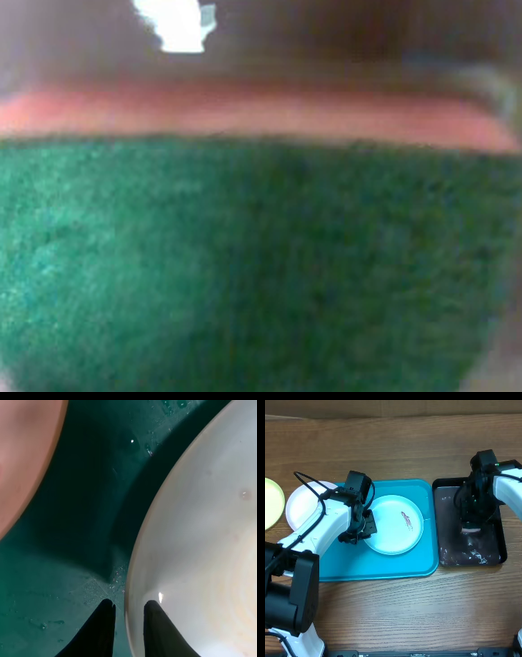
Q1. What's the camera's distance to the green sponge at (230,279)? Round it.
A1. 7 cm

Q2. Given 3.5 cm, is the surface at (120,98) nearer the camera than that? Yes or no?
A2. No

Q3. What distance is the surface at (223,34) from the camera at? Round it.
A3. 7 cm

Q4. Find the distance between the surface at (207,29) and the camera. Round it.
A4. 7 cm

